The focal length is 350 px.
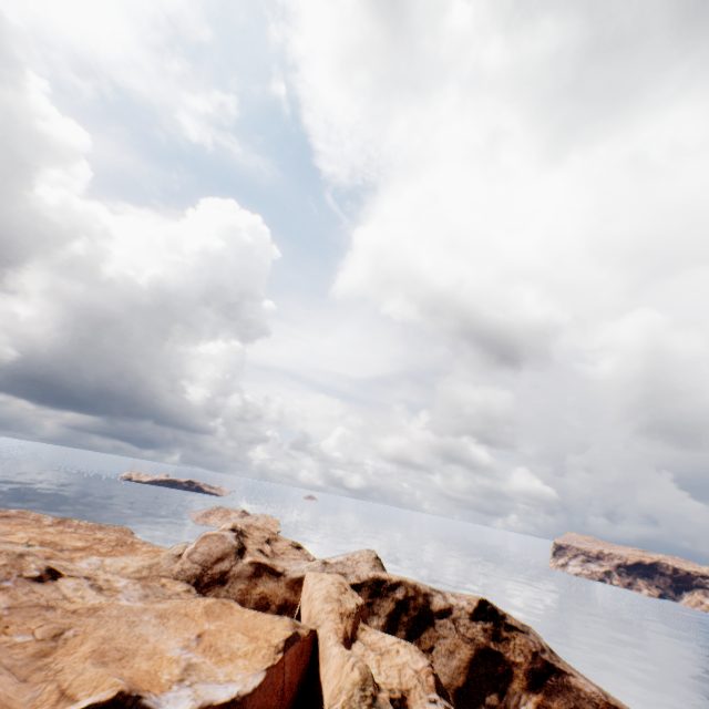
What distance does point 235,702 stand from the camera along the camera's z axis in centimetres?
1736

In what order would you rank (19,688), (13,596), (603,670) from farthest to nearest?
1. (603,670)
2. (13,596)
3. (19,688)

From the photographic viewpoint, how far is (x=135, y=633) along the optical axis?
2147 cm

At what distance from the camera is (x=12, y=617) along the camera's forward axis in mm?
19359

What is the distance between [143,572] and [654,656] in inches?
3414

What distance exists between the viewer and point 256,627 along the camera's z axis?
79.9ft

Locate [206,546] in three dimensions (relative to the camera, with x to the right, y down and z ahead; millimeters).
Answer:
(-16714, 21721, 40062)

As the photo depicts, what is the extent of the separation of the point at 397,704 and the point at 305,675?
6.85 metres

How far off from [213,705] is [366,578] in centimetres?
2644

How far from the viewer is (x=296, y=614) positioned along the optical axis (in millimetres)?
36031

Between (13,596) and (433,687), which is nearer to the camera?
(13,596)

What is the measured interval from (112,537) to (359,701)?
38.4 metres

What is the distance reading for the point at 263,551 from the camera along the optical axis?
148 feet

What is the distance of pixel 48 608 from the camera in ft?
69.5

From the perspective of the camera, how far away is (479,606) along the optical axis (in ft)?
130

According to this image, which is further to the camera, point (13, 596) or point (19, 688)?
point (13, 596)

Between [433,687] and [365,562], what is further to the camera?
[365,562]

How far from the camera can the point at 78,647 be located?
62.7ft

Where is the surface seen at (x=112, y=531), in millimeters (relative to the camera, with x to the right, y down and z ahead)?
(-31665, 23115, 46375)

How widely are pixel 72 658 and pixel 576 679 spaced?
45.0 metres

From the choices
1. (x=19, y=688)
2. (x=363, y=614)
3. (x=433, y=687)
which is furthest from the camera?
(x=363, y=614)

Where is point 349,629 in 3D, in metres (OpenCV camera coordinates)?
(-0.39, 21.59, 27.80)

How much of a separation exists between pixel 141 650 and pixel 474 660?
3218 centimetres
